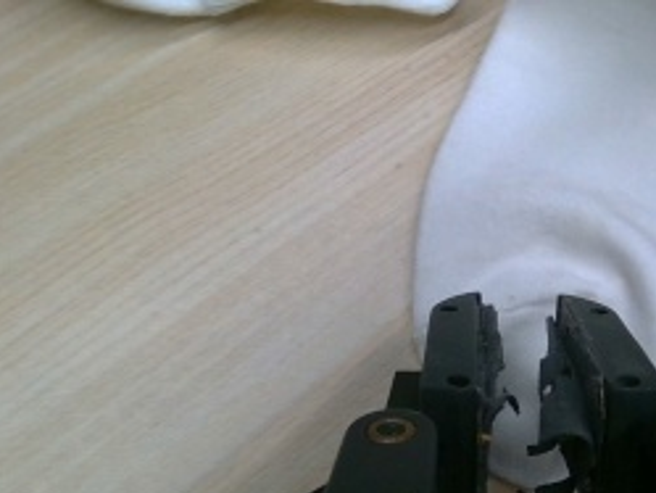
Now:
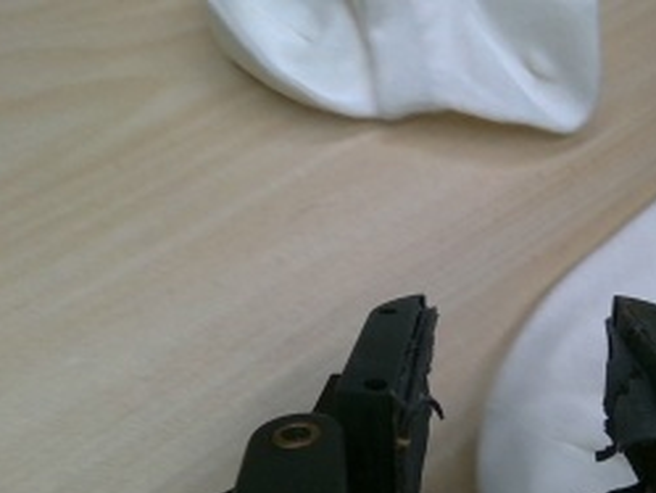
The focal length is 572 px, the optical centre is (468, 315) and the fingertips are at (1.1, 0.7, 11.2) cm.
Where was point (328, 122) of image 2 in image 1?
[147, 25]
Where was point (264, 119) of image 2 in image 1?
[66, 28]
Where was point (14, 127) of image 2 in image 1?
out of view
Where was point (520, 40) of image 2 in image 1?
out of view
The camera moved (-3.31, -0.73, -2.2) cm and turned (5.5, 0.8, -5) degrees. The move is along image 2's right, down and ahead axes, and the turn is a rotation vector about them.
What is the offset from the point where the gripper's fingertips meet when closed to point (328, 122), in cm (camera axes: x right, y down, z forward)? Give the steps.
In image 1: (147, 25)
Lens distortion: small
Corrected for the turn = (147, 25) rotated by (-5.5, -0.8, 5) degrees = (174, 63)
Parallax in x = 174 - 328 = -154 px
Pixels from centre = 174 - 468 = -294 px
Depth = (focal length · move right - pixels from centre · move ahead) / parallax = (572 · (-3.31) - (-294) · (-2.2)) / (-154) = (-1893.32 - 646.8) / (-154) = -2540.12 / (-154) = 16.5 cm
Right of the camera = (x - centre x) · depth / focal length = (328 - 468) · 16.5 / 572 = -4.0 cm
Down from the camera = (y - centre y) · depth / focal length = (122 - 315) · 16.5 / 572 = -5.6 cm
From the fingertips = (right, down, depth) - fingertips = (-4.0, -5.6, 16.5) - (1.1, 0.7, 11.2) = (-5.1, -6.3, 5.3) cm
Would the fingertips close on that exact spot? no
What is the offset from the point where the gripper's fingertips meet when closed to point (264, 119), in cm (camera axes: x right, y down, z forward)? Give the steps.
In image 1: (66, 28)
Lens distortion: small
Corrected for the turn = (66, 28) rotated by (-5.5, -0.8, 5) degrees = (96, 59)
Parallax in x = 96 - 264 = -168 px
Pixels from centre = 96 - 468 = -372 px
Depth = (focal length · move right - pixels from centre · move ahead) / parallax = (572 · (-3.31) - (-372) · (-2.2)) / (-168) = (-1893.32 - 818.4) / (-168) = -2711.72 / (-168) = 16.1 cm
Right of the camera = (x - centre x) · depth / focal length = (264 - 468) · 16.1 / 572 = -5.7 cm
Down from the camera = (y - centre y) · depth / focal length = (119 - 315) · 16.1 / 572 = -5.5 cm
From the fingertips = (right, down, depth) - fingertips = (-5.7, -5.5, 16.1) - (1.1, 0.7, 11.2) = (-6.8, -6.2, 4.9) cm
Would the fingertips close on that exact spot? no
